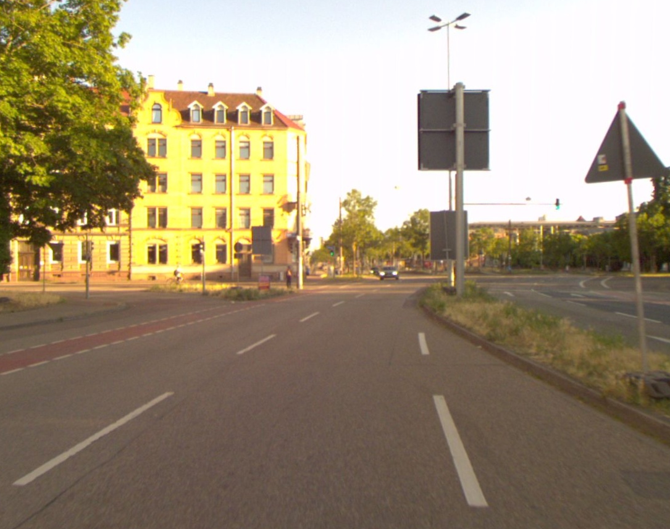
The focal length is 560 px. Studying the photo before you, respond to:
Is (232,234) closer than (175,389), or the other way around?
(175,389)

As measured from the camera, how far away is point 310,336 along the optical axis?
13.4 meters

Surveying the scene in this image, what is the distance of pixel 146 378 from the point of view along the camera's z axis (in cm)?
844

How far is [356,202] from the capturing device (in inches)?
2683

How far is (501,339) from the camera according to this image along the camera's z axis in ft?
35.3

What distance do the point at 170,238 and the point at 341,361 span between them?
46996mm

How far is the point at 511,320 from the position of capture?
41.6 ft

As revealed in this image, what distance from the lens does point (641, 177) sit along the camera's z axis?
5890mm

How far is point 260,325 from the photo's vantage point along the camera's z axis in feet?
52.0

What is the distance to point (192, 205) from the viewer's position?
5413cm

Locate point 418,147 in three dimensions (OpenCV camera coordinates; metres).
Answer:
(2.72, -3.98, 19.53)

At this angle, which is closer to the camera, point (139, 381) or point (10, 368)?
point (139, 381)

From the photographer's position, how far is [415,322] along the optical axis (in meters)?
15.6

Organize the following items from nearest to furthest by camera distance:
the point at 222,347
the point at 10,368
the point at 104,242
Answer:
the point at 10,368 < the point at 222,347 < the point at 104,242

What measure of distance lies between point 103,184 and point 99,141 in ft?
10.7

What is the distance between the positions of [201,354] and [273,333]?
3.27 m

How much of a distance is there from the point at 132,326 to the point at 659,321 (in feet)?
48.6

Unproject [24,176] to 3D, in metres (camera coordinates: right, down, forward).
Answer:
(-11.81, -3.28, 20.29)

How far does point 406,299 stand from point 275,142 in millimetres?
34893

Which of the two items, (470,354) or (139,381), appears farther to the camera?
(470,354)

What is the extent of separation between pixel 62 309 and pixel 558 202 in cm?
3483

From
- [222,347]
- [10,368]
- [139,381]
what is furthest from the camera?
[222,347]

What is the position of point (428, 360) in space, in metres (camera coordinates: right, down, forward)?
(1.51, 1.64, 9.67)
